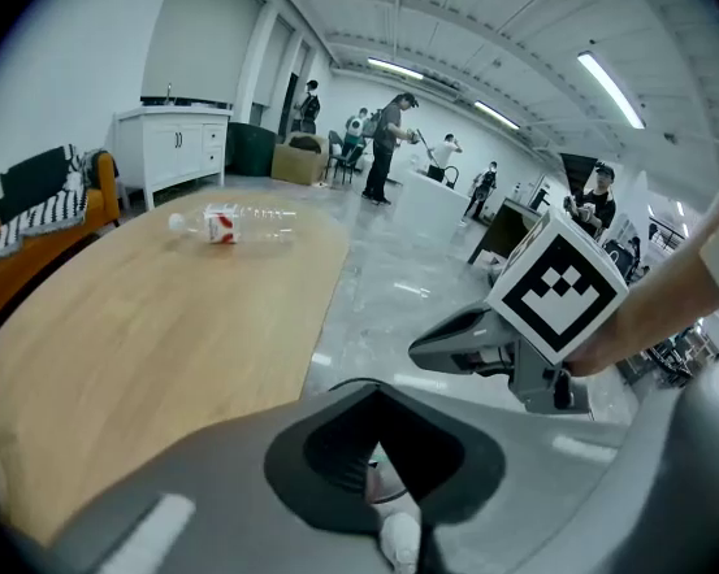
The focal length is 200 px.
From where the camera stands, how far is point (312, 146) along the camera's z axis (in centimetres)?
224.3

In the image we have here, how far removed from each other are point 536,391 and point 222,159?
8.654ft

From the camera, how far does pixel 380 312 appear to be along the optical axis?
0.955m

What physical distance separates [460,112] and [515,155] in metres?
1.889

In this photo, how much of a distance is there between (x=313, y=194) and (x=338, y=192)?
0.424m

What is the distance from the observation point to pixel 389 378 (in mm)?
688

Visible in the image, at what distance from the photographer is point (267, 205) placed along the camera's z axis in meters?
0.487

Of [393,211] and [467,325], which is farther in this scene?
[393,211]

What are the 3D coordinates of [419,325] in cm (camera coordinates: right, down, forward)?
(30.0, 19.4, 95.0)

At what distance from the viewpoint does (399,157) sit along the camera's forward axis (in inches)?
175.23

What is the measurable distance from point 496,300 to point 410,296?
3.421 feet

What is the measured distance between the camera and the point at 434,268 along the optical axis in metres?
1.517

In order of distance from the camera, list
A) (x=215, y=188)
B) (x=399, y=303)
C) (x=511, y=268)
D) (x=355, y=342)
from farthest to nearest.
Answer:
(x=215, y=188) → (x=399, y=303) → (x=355, y=342) → (x=511, y=268)

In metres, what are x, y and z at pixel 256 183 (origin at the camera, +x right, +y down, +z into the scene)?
(-1.250, -1.237, 2.091)

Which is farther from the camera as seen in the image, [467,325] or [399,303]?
[399,303]

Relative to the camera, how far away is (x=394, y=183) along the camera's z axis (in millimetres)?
4803

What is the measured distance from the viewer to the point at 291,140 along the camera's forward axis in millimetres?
2219
